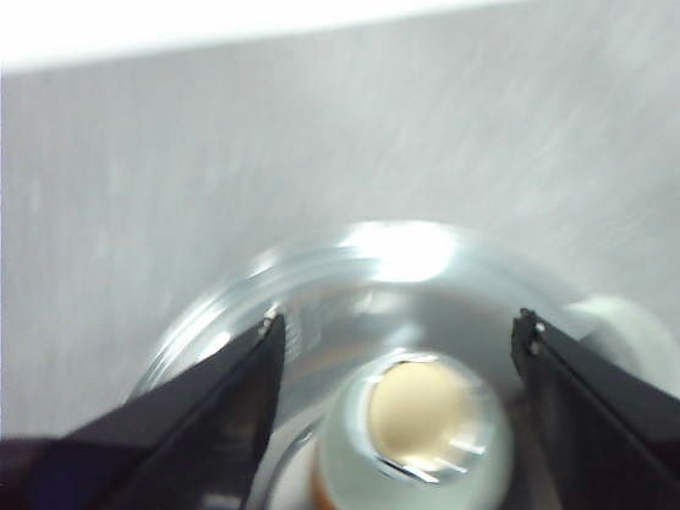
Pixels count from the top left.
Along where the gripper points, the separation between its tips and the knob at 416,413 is 3.3 centimeters.
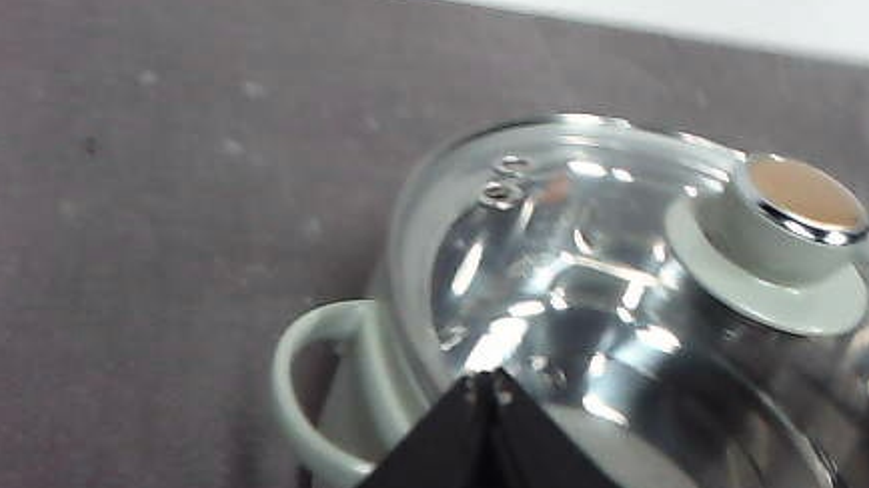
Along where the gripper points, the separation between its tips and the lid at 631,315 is 23.2 centimeters.
